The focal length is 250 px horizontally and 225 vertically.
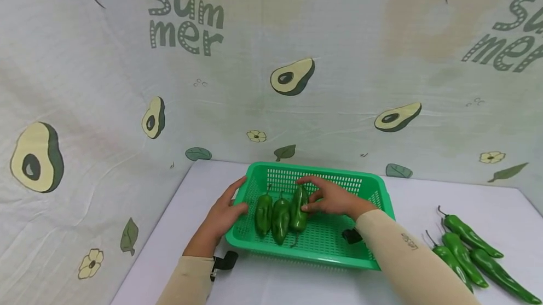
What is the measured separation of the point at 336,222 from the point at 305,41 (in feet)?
1.566

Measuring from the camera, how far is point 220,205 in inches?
21.88

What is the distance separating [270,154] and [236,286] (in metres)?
0.394

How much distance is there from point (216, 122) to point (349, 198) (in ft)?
1.361

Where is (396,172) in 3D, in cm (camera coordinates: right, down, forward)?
(38.1, 6.9, 76.9)

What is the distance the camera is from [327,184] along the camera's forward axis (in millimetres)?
589

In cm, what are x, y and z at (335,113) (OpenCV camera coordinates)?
(15.5, -10.7, 60.8)

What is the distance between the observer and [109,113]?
44.0 centimetres

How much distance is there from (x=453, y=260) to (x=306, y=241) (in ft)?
1.017

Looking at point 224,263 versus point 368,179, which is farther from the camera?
point 368,179

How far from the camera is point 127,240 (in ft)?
1.761

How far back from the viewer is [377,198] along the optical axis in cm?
61.2

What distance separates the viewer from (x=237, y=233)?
1.779 ft

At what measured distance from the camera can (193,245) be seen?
478mm

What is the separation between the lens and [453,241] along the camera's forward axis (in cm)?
58.3

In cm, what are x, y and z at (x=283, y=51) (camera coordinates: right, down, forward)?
(2.4, -22.5, 49.9)

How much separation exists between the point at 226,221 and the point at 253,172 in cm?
18.2

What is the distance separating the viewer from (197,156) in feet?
2.662

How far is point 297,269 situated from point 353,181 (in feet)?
0.937

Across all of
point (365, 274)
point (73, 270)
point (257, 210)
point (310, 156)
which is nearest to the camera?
point (73, 270)

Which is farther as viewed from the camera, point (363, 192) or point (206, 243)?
point (363, 192)

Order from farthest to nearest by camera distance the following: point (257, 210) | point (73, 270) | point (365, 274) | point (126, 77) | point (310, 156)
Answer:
point (310, 156) > point (257, 210) > point (365, 274) > point (126, 77) > point (73, 270)

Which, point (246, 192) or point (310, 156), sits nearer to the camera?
point (246, 192)
